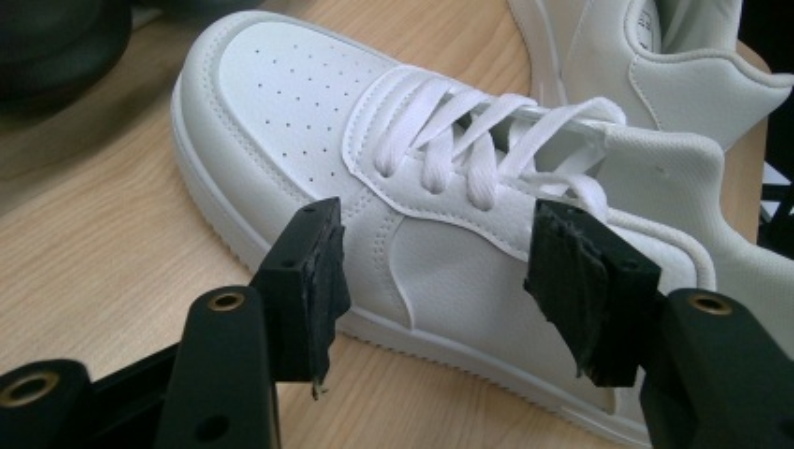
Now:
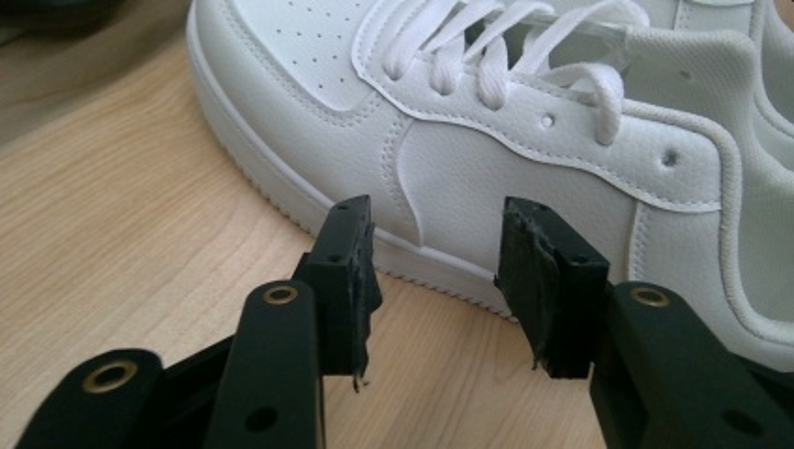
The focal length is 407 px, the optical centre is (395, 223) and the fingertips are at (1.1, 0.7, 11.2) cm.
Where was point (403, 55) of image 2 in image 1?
[394, 152]
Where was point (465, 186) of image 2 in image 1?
[455, 277]
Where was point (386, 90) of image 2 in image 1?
[377, 187]
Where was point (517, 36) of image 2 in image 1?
[502, 128]
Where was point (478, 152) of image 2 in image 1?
[468, 248]
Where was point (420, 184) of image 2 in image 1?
[411, 275]
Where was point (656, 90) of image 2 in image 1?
[631, 178]
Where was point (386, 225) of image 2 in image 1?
[379, 310]
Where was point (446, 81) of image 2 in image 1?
[437, 180]
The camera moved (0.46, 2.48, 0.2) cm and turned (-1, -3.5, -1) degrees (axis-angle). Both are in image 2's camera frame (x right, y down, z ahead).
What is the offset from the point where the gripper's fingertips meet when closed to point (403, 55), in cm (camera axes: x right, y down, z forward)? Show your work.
Match in image 1: (394, 152)
Lens distortion: small
With the camera's turn undone = (394, 152) rotated by (1, 3.5, 1) degrees = (420, 145)
Disparity in y = 145 - 55 = 90 px
Pixels from centre = 145 - 223 = -78 px
Depth = (focal length · move down - pixels from centre · move ahead) / disparity = (407 · 2.48 - (-78) · 0.2) / 90 = (1009.36 - (-15.6)) / 90 = 1024.96 / 90 = 11.4 cm
Right of the camera = (x - centre x) · depth / focal length = (403 - 395) · 11.4 / 407 = 0.2 cm
Down from the camera = (y - centre y) · depth / focal length = (55 - 223) · 11.4 / 407 = -4.7 cm
From the fingertips = (right, down, depth) - fingertips = (0.2, -4.7, 11.4) - (1.1, 0.7, 11.2) = (-0.9, -5.4, 0.2) cm
Between the fingers? no
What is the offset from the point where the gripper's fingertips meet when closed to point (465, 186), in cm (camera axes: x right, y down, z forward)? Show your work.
Match in image 1: (455, 277)
Lens distortion: small
With the camera's turn undone = (455, 277) rotated by (1, 3.5, 1) degrees = (480, 272)
Disparity in y = 272 - 186 = 86 px
Pixels from centre = 272 - 223 = 49 px
Depth = (focal length · move down - pixels from centre · move ahead) / disparity = (407 · 2.48 - 49 · 0.2) / 86 = (1009.36 - 9.8) / 86 = 999.56 / 86 = 11.6 cm
Right of the camera = (x - centre x) · depth / focal length = (465 - 395) · 11.6 / 407 = 2.0 cm
Down from the camera = (y - centre y) · depth / focal length = (186 - 223) · 11.6 / 407 = -1.1 cm
From the fingertips = (right, down, depth) - fingertips = (2.0, -1.1, 11.6) - (1.1, 0.7, 11.2) = (0.9, -1.8, 0.4) cm
Between the fingers? maybe
